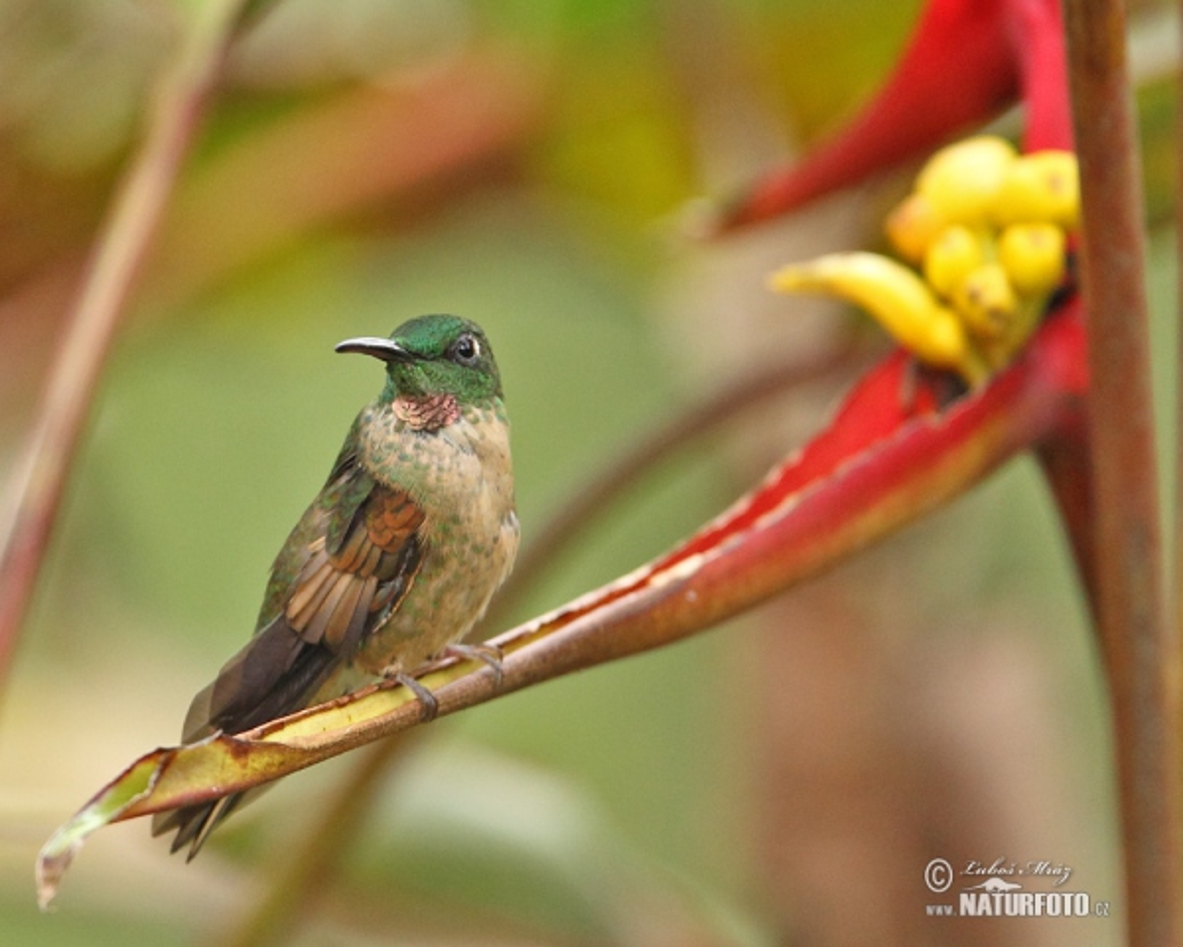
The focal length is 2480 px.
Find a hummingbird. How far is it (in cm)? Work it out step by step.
Position in the image: (381, 549)
Endpoints: (192, 857), (491, 348)
Apparent size = √((491 - 192)² + (857 - 348)²) = 590 px
Actual size ≈ 8.4 cm
Depth = focal length · actual size / apparent size = 2480 · 8.4 / 590 = 35.3 cm
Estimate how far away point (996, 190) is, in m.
0.474
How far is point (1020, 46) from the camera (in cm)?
51.2
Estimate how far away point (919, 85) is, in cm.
52.1
